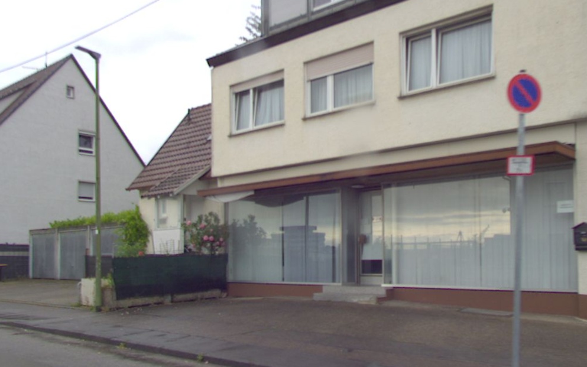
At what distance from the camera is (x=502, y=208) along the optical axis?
38.0 ft

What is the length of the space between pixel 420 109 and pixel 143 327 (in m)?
7.04

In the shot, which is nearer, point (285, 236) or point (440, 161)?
point (440, 161)

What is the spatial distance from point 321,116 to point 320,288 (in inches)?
160

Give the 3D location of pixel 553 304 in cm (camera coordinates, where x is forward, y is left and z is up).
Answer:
(1049, -473, -214)

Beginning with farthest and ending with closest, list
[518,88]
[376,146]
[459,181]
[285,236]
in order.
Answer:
[285,236]
[376,146]
[459,181]
[518,88]

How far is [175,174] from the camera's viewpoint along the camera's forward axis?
72.7 feet

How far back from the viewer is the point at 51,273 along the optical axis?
91.3 ft

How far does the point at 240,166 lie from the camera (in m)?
16.2

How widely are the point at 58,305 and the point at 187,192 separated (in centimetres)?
573

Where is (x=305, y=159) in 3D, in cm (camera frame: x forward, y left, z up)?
(1459, -30, 55)

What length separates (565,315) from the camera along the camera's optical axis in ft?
33.8

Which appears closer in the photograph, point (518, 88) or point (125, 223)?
point (518, 88)

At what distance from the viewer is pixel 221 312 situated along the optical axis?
12.9 meters

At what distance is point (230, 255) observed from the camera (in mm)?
16983

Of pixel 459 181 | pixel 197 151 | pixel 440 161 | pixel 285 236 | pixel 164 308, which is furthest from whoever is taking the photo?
pixel 197 151

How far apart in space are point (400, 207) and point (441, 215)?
107 centimetres

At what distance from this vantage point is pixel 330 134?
1409 centimetres

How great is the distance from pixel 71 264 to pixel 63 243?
121 centimetres

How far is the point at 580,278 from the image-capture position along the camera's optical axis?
10162 mm

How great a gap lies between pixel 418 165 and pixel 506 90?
18.2 feet

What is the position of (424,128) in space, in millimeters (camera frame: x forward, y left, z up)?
(12319, -2719, 1103)

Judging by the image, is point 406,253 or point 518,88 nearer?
point 518,88
